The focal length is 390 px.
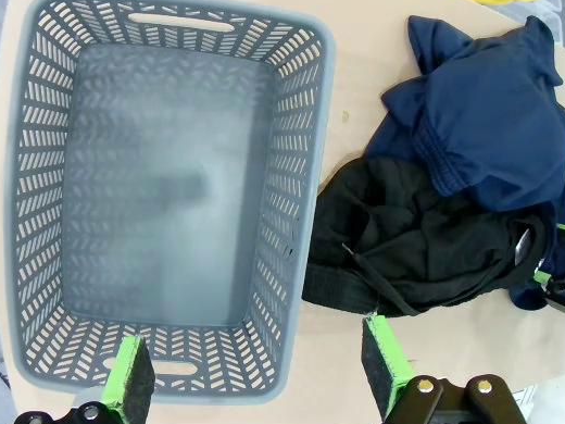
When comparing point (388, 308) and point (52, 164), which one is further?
point (388, 308)

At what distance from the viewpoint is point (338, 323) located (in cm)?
45.0

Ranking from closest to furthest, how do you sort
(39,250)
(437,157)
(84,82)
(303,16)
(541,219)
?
(303,16)
(39,250)
(84,82)
(437,157)
(541,219)

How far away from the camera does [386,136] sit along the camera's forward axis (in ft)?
1.370

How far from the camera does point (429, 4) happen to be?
0.408m

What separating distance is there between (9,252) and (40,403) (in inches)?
10.67

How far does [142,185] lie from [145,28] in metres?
0.150

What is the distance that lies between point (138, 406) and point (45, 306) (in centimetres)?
26.5

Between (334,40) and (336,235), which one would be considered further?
(336,235)

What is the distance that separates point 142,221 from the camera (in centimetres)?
37.2

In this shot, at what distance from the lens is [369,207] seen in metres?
0.396

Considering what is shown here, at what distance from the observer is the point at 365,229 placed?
0.386 metres

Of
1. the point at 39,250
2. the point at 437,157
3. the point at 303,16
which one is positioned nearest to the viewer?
the point at 303,16

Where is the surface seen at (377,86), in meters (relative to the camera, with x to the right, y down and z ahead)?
(0.106, -0.138, 0.410)

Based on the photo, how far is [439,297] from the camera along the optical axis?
0.382m

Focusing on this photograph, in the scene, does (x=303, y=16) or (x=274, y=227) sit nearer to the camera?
(x=303, y=16)

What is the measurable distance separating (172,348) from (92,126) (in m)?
0.228

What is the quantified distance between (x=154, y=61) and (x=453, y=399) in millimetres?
362

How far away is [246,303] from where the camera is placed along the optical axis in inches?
16.31

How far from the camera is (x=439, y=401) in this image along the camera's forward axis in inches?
3.73

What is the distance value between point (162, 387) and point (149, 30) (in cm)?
30.0

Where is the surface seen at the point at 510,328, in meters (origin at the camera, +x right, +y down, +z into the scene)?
(0.366, 0.184, 0.537)

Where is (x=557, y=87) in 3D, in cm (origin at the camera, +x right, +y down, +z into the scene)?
(43.0, -19.3, 48.3)
